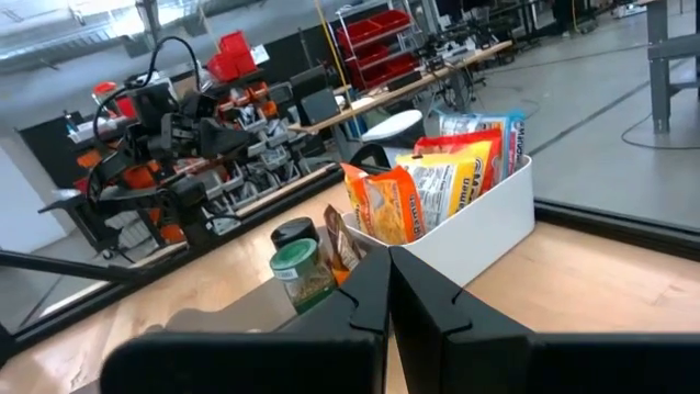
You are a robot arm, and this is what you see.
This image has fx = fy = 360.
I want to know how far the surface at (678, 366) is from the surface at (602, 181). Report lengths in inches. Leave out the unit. 82.7
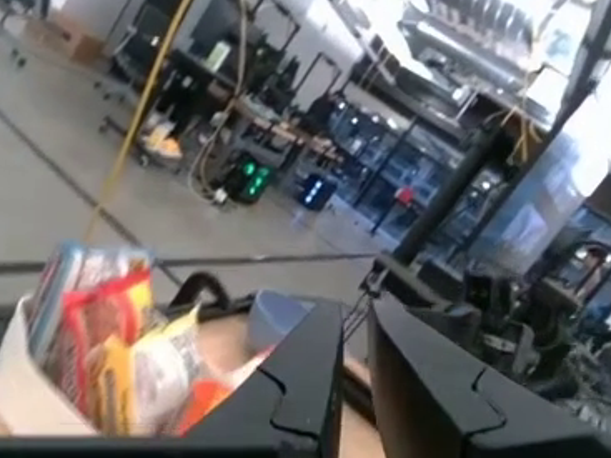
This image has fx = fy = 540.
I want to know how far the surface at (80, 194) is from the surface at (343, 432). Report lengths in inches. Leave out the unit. 112.1
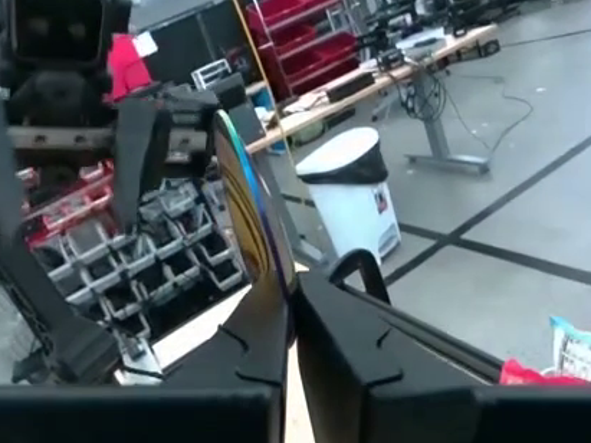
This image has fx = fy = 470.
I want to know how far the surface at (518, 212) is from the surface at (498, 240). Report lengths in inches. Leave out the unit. 10.8
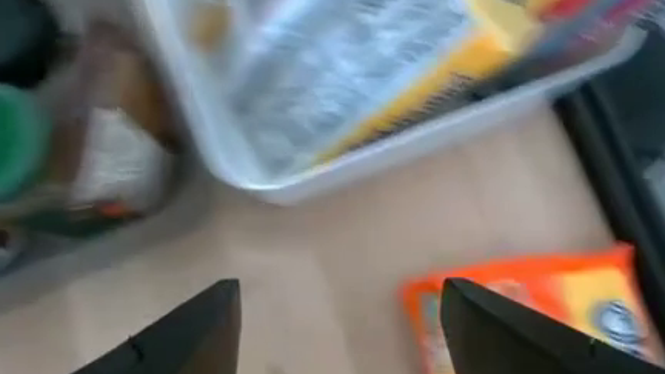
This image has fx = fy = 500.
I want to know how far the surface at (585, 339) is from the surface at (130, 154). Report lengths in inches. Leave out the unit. 7.1
